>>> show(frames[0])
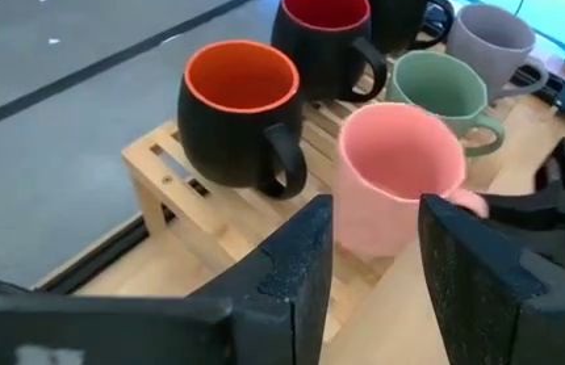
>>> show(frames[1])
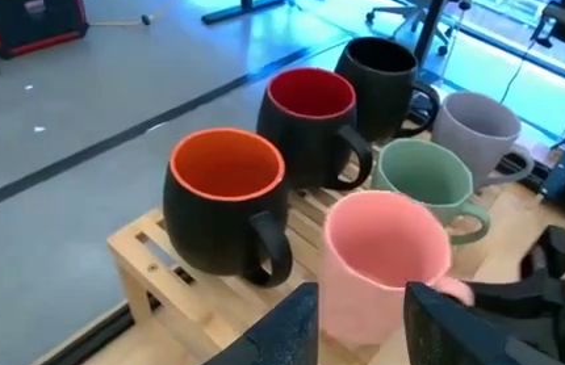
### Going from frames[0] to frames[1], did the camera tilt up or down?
up

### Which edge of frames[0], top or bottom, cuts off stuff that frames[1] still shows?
top

